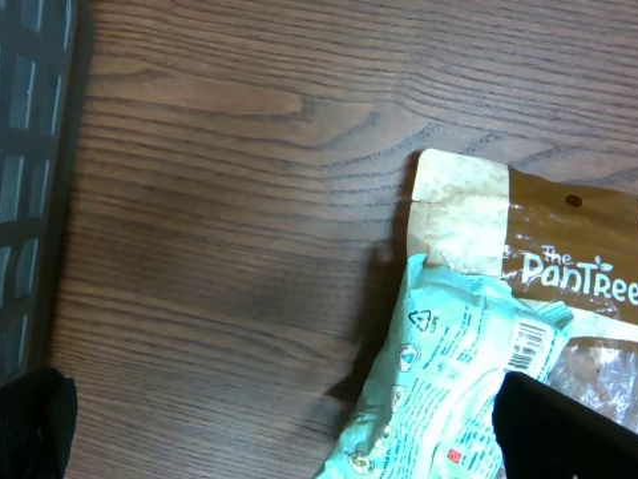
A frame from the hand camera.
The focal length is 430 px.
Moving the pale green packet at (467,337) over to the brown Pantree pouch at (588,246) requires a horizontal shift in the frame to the right.
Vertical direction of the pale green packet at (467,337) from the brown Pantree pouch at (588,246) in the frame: down
